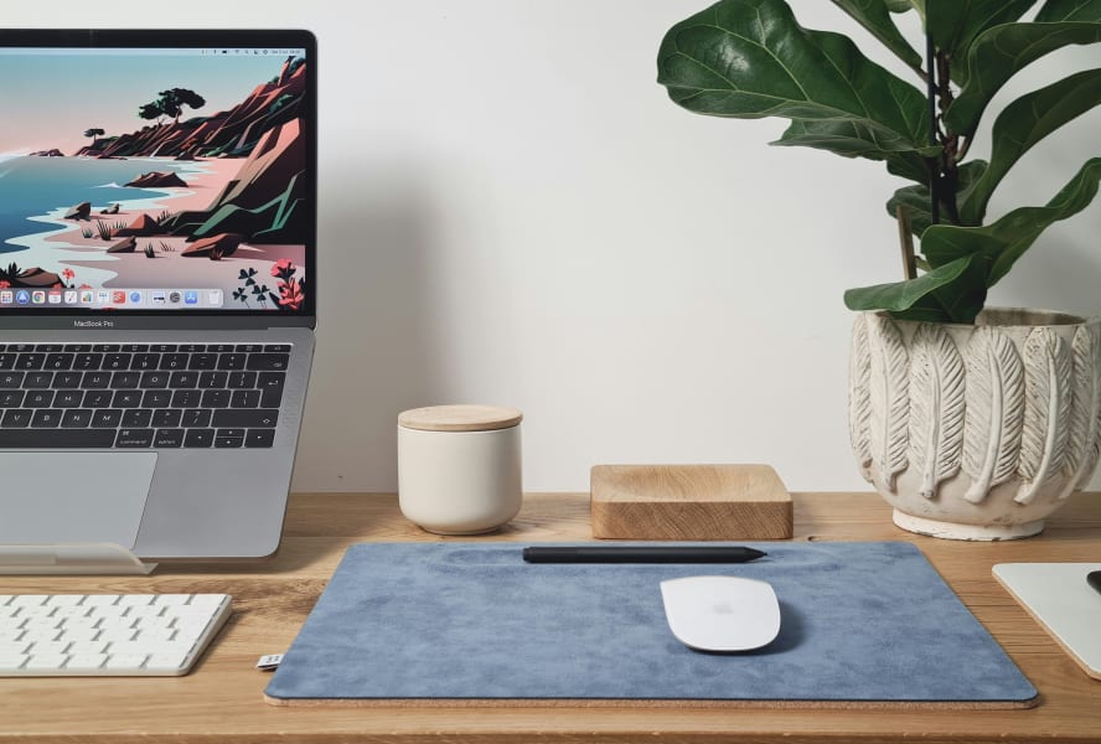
How long do you think the keyboard key at 246,418 is? -> 4.1 cm
What's your best estimate of how long the wooden jar lid is? -> 7.7 cm
Tell me which is bigger: the wooden block or the blue suede mouse pad. -> The blue suede mouse pad
As seen in the photo, which lies farther from the camera: the blue suede mouse pad or the wooden jar lid? -> The wooden jar lid
